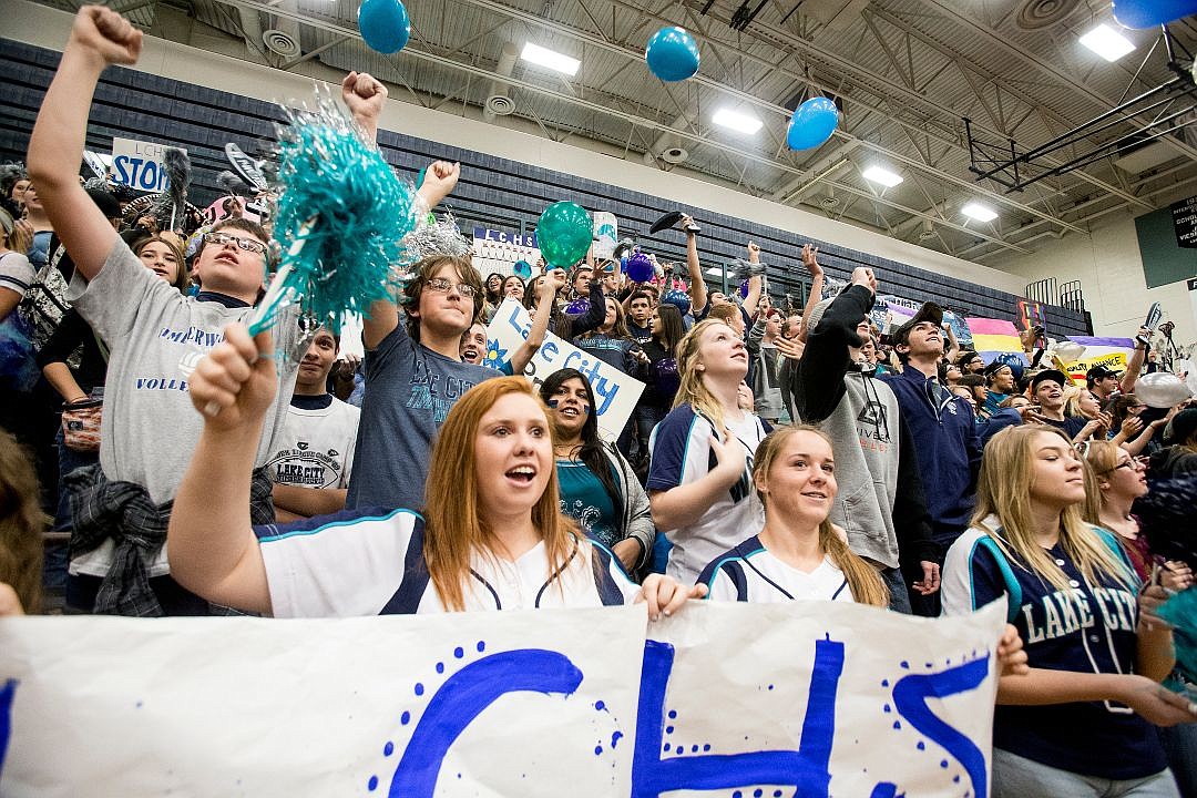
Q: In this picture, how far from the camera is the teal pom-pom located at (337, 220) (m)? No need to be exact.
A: 0.98 m
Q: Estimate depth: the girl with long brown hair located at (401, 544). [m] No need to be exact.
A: 1.17 m
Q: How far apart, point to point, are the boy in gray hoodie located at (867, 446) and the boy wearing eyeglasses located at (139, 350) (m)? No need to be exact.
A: 1.91 m
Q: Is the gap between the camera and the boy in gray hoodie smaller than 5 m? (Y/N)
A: Y
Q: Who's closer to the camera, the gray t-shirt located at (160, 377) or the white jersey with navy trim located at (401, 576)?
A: The white jersey with navy trim
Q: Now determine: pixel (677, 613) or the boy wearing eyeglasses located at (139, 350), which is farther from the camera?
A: The boy wearing eyeglasses located at (139, 350)
